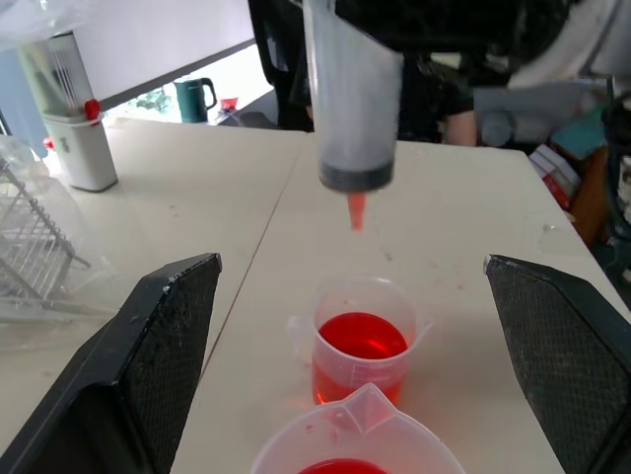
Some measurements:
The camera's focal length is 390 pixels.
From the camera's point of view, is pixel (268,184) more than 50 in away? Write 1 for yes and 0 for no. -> 0
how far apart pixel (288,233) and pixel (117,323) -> Somewhere around 16 in.
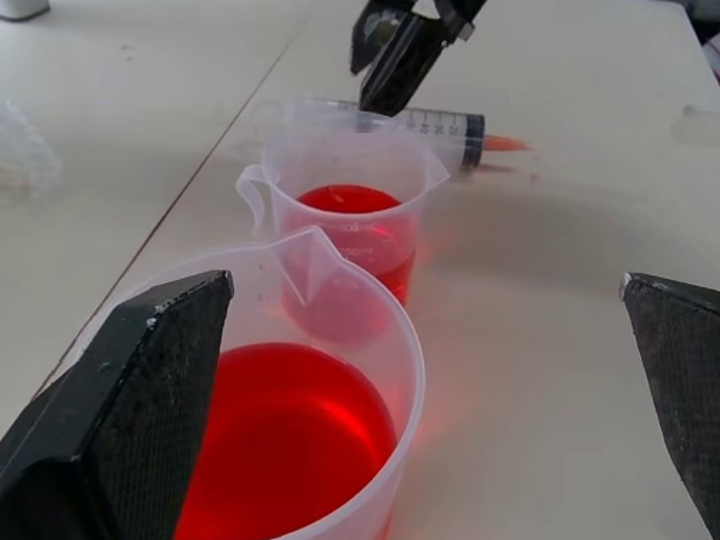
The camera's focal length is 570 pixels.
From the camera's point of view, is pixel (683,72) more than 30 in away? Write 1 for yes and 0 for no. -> 0
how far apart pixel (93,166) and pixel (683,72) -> Somewhere around 20 in.
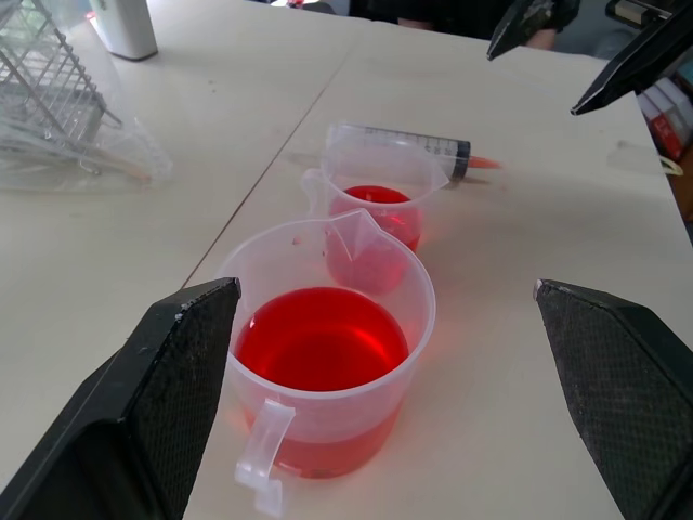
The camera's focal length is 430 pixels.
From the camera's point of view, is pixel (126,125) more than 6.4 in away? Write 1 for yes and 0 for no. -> 1
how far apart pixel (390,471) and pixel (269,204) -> Somewhere around 9 in.
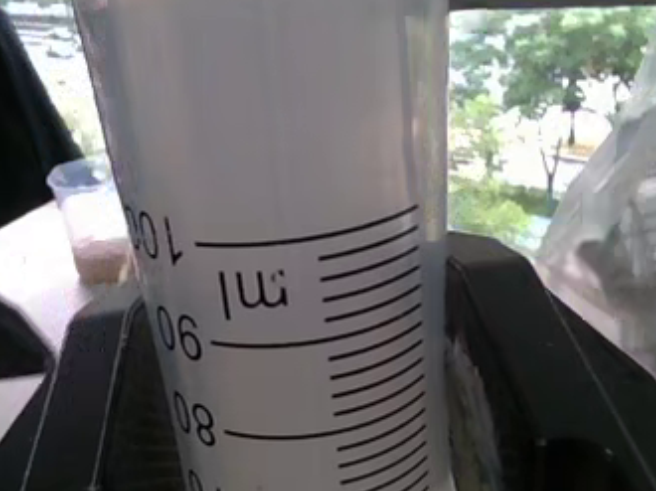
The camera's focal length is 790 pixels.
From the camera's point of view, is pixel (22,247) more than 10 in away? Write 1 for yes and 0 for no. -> 1
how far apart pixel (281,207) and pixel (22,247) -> Somewhere around 27 in.
